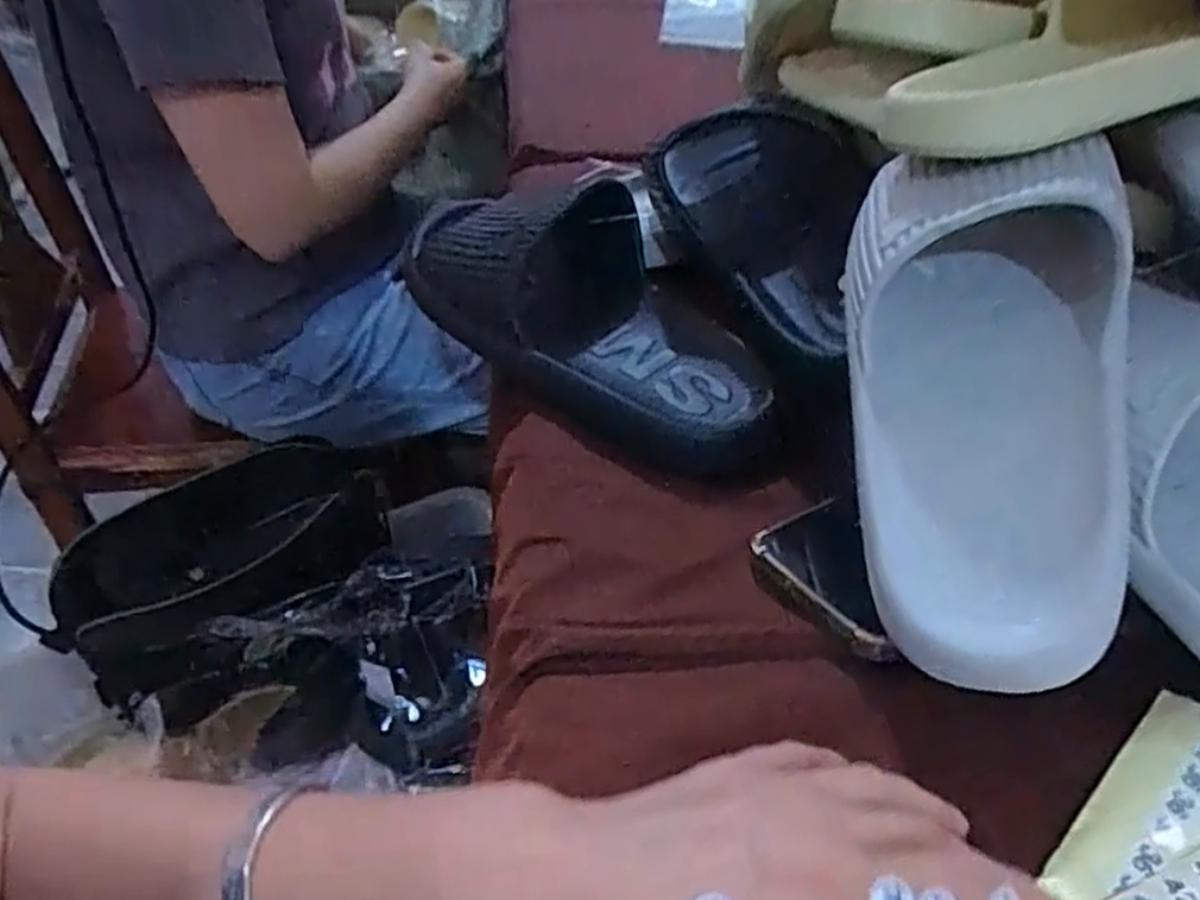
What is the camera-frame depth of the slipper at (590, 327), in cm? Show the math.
Edge pixels: (429, 210), (775, 452)
Physical span across the line of sight ≈ 21.9 cm
Apparent span = √((775 - 429)² + (452 - 210)²) = 422 px
Focal length ≈ 910 px
Depth = focal length · physical span / apparent span = 910 · 21.9 / 422 = 47.2 cm
